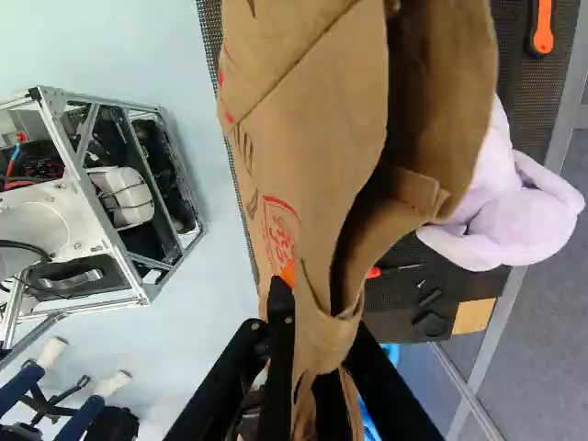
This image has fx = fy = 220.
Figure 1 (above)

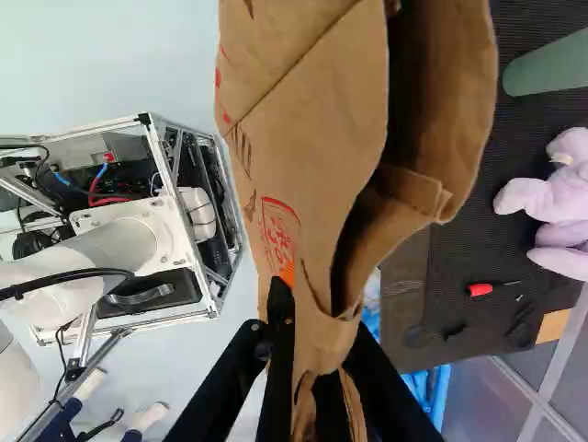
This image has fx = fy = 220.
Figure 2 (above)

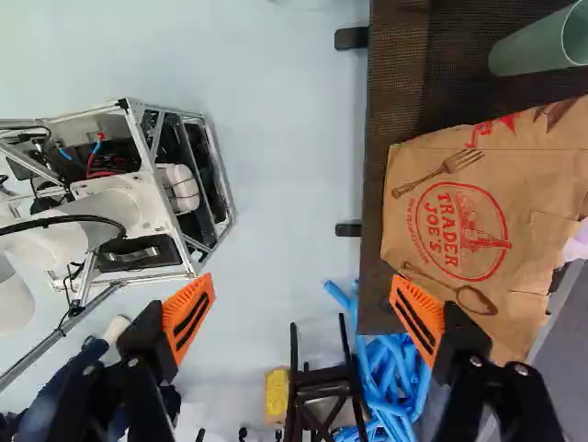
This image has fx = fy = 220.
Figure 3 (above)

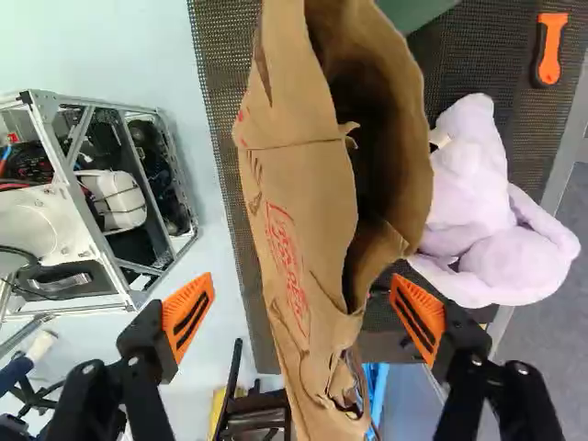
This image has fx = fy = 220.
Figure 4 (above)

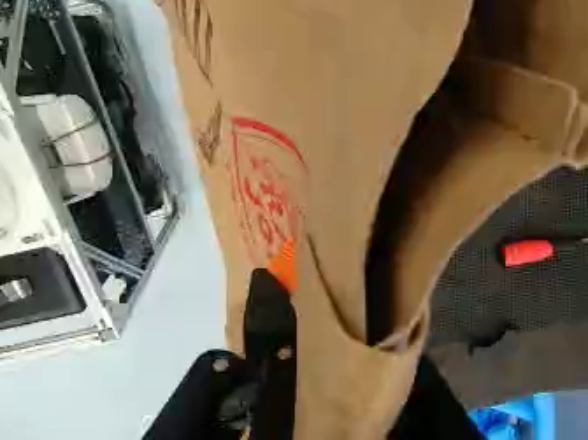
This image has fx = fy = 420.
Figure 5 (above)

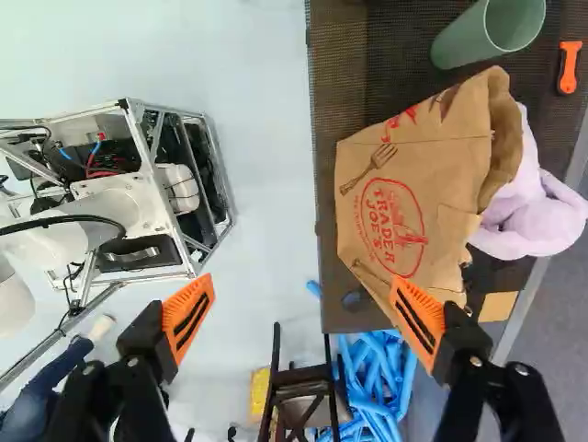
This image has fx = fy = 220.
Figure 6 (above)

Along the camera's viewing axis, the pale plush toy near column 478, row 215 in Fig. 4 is 0.284 meters out.
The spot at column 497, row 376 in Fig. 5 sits 0.623 meters from the camera.
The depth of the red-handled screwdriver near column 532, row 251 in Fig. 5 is 0.516 meters.
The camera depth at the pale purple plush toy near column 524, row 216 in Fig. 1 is 0.282 meters.
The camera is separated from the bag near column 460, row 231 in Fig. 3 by 0.388 meters.
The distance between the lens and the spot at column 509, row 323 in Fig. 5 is 0.585 meters.
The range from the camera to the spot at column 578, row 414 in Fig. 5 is 1.170 meters.
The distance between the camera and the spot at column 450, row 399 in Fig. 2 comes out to 1.320 meters.
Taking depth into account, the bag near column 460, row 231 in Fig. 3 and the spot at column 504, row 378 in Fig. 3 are 0.349 meters apart.
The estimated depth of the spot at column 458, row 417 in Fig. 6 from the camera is 0.081 meters.
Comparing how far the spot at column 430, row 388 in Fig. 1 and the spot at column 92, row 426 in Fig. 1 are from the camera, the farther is the spot at column 92, row 426 in Fig. 1.
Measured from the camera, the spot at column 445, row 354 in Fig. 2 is 0.645 meters away.
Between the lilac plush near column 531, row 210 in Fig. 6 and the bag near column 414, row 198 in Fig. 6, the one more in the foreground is the bag.
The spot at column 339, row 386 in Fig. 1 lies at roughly 0.093 meters from the camera.
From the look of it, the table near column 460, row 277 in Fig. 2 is 0.563 meters from the camera.
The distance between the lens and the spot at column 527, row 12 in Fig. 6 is 0.282 meters.
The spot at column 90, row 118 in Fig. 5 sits 0.695 meters from the camera.
